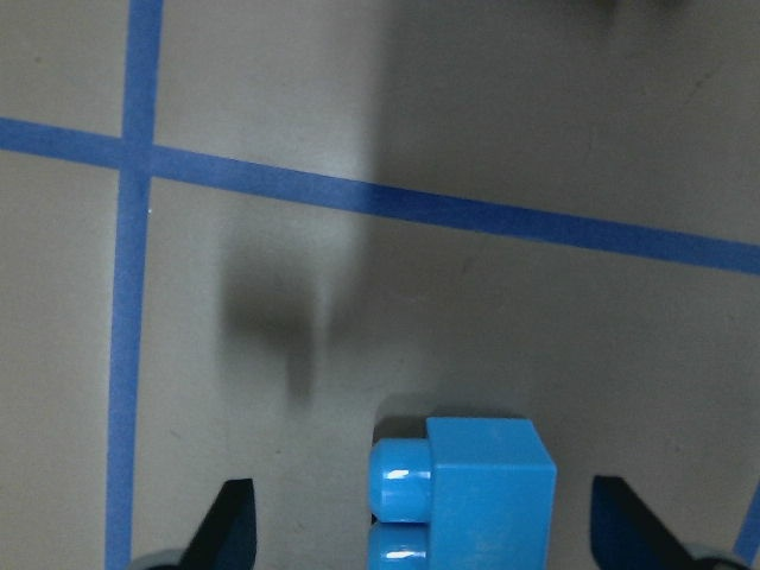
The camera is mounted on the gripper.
side offset from the gripper to the light-blue block at <481, 489> = 1.8 centimeters to the right
the light-blue block at <481, 489> depth along approach from fingertips = 1.3 centimeters
